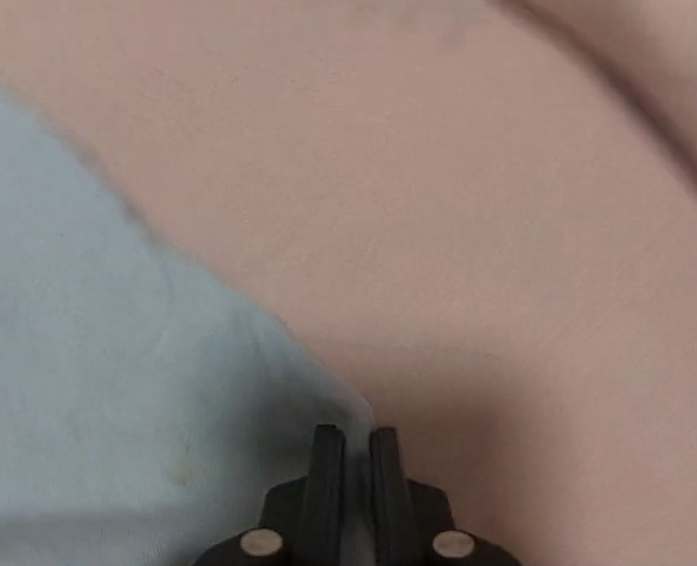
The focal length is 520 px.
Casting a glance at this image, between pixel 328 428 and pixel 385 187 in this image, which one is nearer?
pixel 328 428

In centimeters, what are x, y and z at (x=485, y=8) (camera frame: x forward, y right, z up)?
(23.0, 6.8, 13.9)

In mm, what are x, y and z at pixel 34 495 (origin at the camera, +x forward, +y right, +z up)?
(100, -75, -49)

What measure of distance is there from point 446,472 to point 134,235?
0.110m

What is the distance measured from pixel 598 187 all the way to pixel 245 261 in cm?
13.5

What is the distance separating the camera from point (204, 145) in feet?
0.566

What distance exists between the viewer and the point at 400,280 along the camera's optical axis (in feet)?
0.514

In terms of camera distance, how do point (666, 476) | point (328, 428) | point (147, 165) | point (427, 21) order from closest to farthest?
1. point (328, 428)
2. point (666, 476)
3. point (147, 165)
4. point (427, 21)

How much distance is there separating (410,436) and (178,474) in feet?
0.205

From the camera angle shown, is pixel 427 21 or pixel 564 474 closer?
pixel 564 474

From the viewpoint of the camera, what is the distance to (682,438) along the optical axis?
0.141 metres

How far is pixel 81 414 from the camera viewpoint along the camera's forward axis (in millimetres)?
111

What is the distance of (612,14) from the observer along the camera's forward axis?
0.190 m

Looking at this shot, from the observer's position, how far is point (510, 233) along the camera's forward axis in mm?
169

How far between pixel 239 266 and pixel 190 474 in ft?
0.216

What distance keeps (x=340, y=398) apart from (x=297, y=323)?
0.029 meters

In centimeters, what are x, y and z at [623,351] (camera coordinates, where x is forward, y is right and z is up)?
(15.3, 9.1, -2.2)

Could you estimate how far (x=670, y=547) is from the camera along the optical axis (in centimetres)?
12.4

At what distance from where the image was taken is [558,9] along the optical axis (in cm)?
21.2

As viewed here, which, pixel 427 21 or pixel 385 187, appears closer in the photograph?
pixel 385 187

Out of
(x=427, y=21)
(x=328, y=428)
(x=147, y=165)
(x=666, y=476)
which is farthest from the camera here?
(x=427, y=21)

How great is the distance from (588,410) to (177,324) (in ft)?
0.399

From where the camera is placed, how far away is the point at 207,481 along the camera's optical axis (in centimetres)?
10.8
